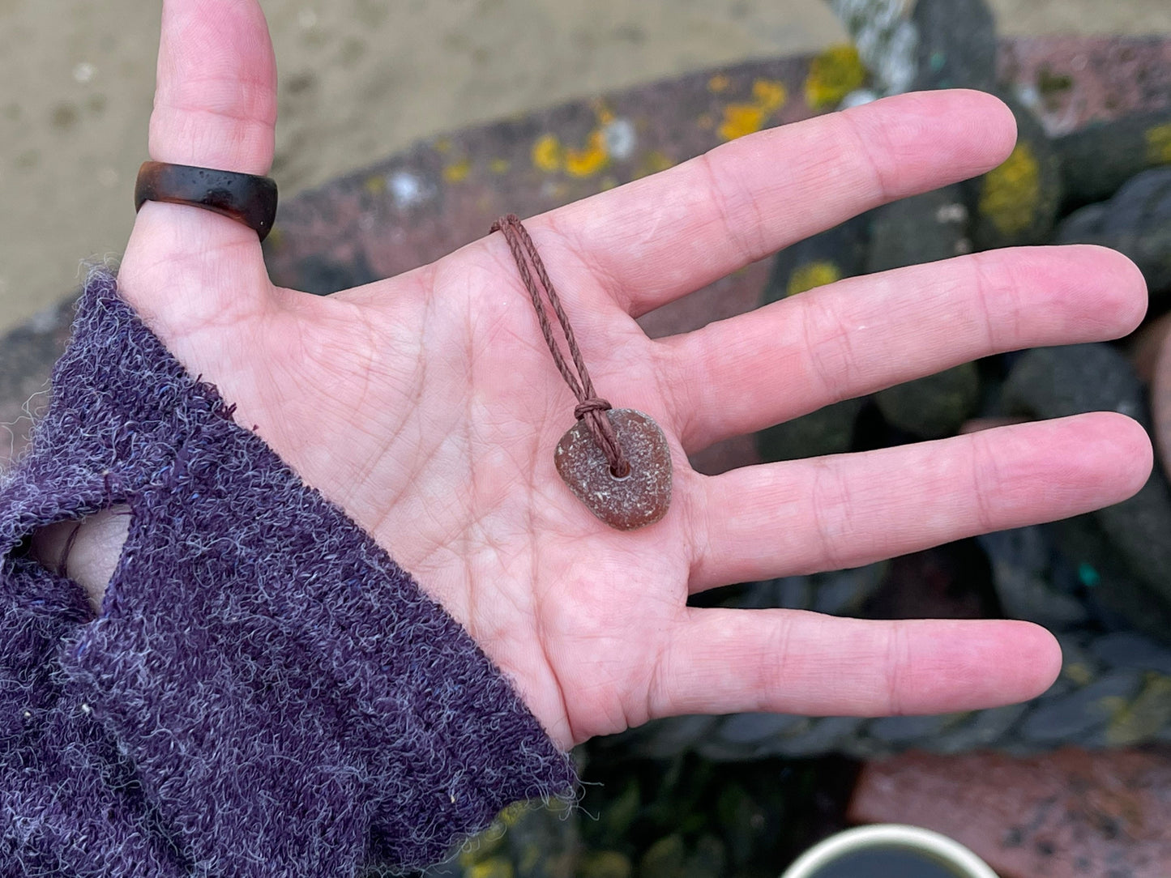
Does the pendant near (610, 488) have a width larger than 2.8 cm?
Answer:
No.
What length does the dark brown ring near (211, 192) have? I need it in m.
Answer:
close to 0.022 m
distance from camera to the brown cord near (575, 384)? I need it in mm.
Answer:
Maybe 216 mm.
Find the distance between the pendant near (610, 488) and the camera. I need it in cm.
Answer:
21.1 cm, roughly.
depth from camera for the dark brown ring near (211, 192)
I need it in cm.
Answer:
I'd estimate 20.0 cm.
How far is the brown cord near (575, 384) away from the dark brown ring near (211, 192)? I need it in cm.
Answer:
About 6.5 cm apart.
